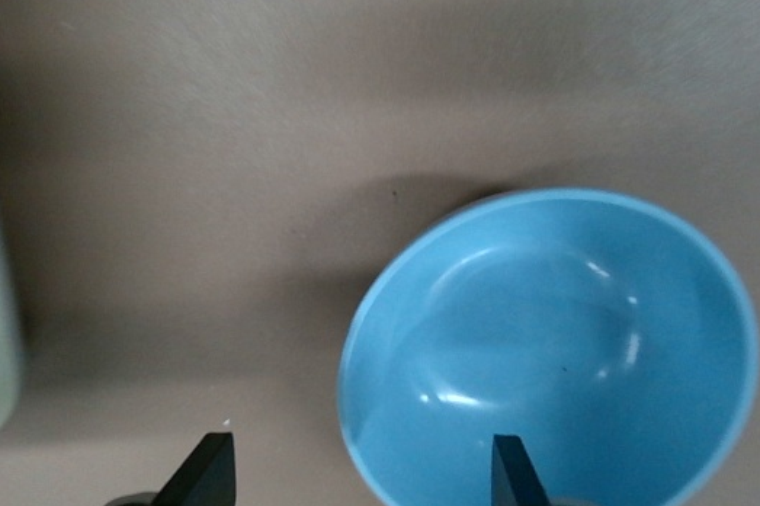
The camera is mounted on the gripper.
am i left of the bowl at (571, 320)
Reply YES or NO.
YES.
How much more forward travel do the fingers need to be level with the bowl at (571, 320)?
5 cm in the pointing direction.
